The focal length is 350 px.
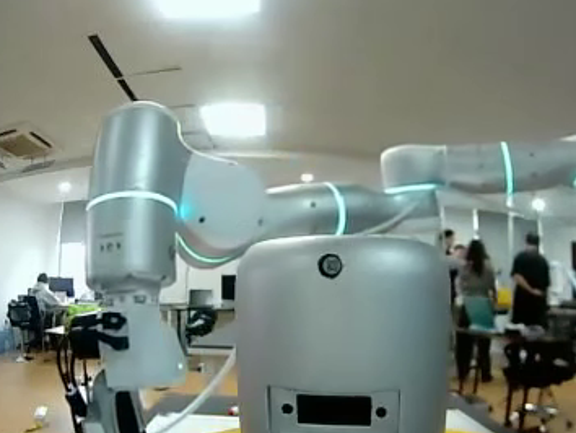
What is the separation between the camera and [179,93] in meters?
2.814

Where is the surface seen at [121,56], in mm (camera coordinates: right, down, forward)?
(-1265, -1230, 2152)

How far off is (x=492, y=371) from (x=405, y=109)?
9.816 feet

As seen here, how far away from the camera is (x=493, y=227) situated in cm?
429.4

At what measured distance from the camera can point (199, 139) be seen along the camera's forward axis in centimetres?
377.0

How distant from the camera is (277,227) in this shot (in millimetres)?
481

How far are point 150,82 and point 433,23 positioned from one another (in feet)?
7.051

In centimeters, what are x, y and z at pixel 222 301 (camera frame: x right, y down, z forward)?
(-92.9, 114.1, 459.8)

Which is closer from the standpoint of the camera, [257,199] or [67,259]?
[257,199]

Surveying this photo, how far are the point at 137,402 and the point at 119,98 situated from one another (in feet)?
10.119

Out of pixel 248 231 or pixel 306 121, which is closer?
pixel 248 231

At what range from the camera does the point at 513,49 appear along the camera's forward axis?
183.6 cm

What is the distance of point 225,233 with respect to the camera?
42.4cm

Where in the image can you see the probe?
(342, 402)

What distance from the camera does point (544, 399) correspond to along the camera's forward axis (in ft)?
6.160

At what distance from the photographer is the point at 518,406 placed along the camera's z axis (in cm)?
186.2

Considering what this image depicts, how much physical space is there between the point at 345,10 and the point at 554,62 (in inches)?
60.46

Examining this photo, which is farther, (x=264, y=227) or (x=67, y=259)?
(x=67, y=259)
